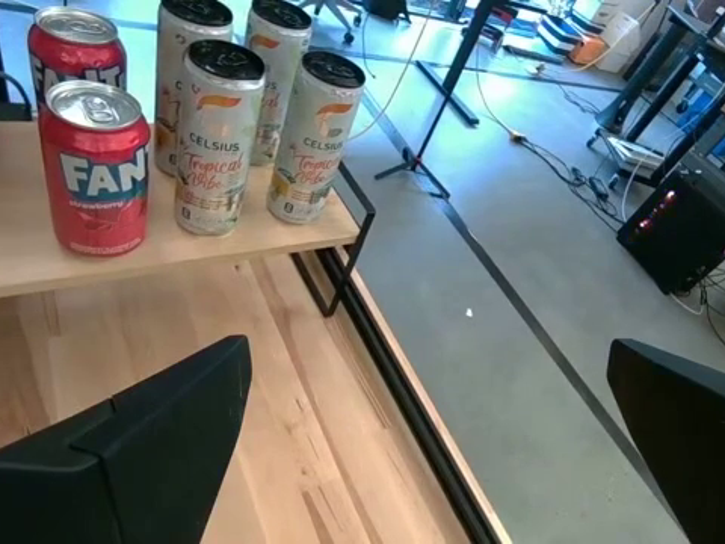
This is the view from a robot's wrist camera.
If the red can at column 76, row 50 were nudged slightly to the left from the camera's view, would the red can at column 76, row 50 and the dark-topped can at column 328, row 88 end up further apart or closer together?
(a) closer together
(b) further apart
b
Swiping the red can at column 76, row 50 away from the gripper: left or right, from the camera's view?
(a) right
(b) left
b
